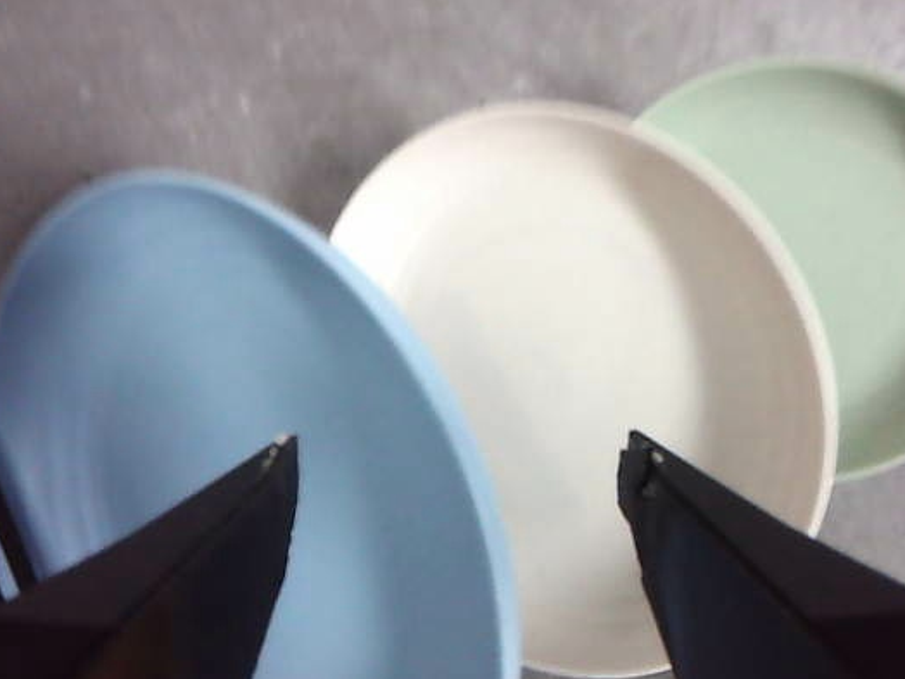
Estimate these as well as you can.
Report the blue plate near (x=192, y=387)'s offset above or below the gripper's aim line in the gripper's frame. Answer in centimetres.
down by 3 cm
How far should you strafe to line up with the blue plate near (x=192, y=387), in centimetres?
left by 8 cm
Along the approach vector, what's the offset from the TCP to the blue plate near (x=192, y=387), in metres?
0.09 m
